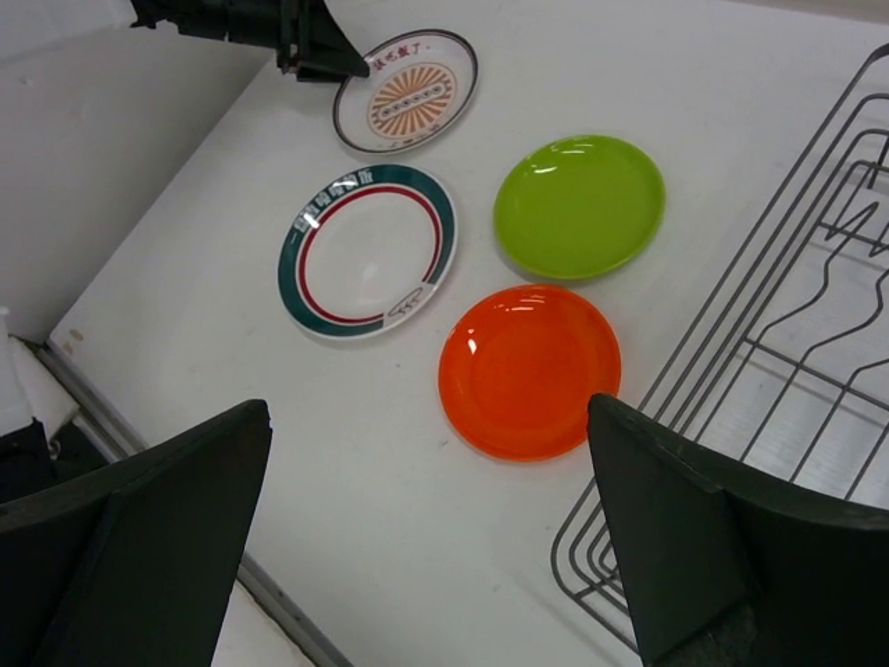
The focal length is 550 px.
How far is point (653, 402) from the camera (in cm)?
42.0
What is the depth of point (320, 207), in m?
0.595
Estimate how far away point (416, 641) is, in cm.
41.5
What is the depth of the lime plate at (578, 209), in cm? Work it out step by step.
Actual size ≈ 15.0 cm
Edges: (495, 207), (663, 207)
Apparent size = 663 - 495 = 168 px
Distance from the camera = focal length * actual size / apparent size = 550 * 15.0 / 168 = 49.1 cm
